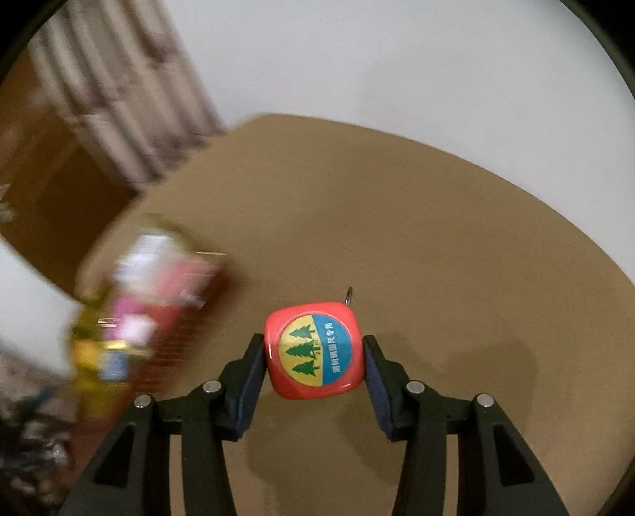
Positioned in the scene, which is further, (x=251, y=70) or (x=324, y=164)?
(x=251, y=70)

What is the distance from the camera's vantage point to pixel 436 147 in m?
0.344

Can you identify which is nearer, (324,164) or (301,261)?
(301,261)

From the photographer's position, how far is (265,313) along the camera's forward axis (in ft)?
0.766

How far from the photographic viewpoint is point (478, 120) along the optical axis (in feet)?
0.825

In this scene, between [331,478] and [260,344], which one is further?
[331,478]

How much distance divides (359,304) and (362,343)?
10.2cm

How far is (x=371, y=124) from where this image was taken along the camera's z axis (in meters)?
0.411

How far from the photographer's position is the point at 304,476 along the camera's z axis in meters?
0.143

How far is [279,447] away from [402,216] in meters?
0.264

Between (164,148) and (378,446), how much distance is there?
0.966m

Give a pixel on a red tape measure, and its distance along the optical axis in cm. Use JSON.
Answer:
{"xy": [314, 353], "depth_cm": 11.1}

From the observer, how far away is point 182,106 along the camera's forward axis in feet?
2.039

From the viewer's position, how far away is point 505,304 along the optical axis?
6.99 inches

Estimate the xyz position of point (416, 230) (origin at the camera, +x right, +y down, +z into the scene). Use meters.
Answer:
(0.112, -0.044, 0.246)

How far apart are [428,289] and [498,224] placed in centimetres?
13.7

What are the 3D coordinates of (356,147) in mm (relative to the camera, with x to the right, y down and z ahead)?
(71, -203, 360)

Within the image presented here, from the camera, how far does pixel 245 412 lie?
0.075 m
